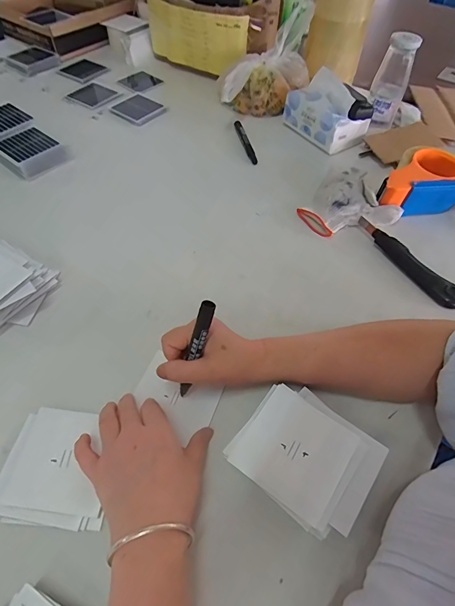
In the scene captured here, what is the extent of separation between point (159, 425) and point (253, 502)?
117 mm

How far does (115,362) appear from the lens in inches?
17.14

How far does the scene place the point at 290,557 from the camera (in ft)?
1.039

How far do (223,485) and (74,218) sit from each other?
0.574 meters

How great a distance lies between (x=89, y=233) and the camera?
71.8cm

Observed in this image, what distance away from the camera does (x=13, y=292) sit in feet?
1.383

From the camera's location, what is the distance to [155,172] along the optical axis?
68.0 cm

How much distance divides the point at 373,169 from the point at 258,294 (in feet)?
1.168

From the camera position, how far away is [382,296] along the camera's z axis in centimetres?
48.9

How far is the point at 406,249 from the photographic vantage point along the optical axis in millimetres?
515

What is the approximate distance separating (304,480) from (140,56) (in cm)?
93.2

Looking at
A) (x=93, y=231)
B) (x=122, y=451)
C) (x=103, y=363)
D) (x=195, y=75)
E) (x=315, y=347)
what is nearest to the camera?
(x=122, y=451)

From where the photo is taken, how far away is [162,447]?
30.2 centimetres

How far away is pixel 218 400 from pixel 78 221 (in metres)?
0.501

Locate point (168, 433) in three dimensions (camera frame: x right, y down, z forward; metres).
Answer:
(-0.051, 0.113, 0.313)

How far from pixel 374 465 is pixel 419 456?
6.5cm

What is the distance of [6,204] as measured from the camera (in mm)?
657

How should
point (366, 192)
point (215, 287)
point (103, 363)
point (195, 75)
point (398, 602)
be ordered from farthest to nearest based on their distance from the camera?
1. point (195, 75)
2. point (366, 192)
3. point (215, 287)
4. point (103, 363)
5. point (398, 602)

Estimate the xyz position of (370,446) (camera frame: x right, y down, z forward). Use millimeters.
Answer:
(136, 136, 344)

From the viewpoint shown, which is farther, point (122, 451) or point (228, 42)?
point (228, 42)

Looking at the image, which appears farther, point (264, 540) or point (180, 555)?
point (264, 540)

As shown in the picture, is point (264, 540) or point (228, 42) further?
point (228, 42)

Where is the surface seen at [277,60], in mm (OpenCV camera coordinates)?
(98, -471, 704)
